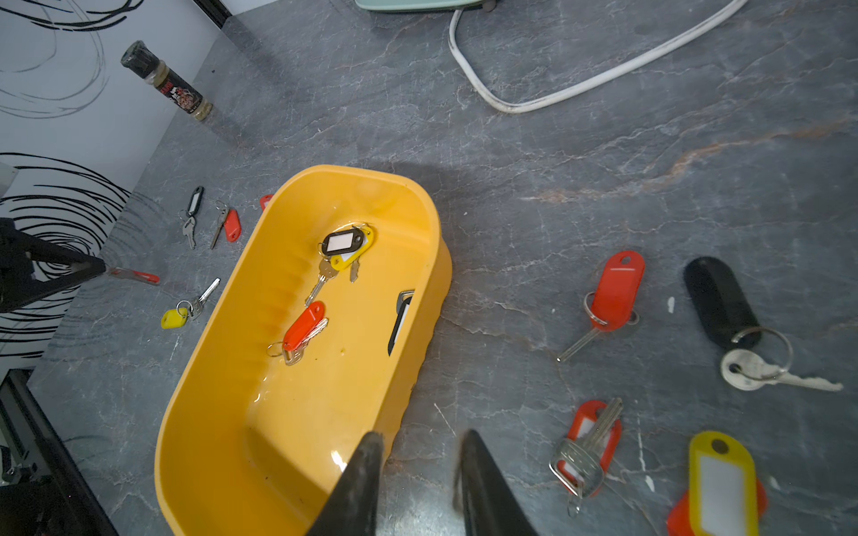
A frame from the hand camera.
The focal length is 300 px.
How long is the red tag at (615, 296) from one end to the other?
around 49 millimeters
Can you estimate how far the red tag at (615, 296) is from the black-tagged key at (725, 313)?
around 52 millimeters
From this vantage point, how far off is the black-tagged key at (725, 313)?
around 159 millimeters
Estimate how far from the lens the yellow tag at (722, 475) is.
around 139 millimeters
